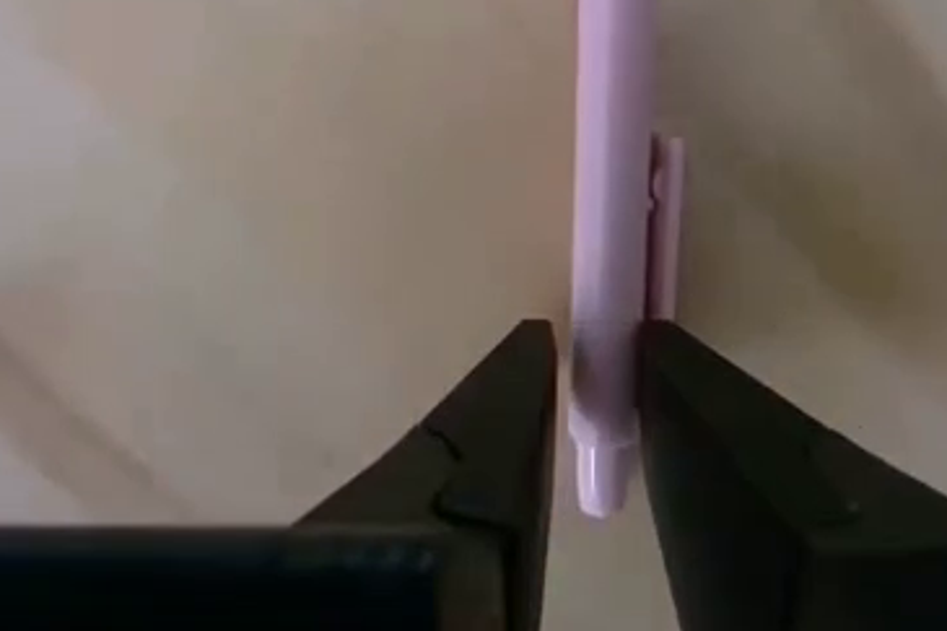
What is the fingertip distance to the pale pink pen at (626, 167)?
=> 2.7 cm.
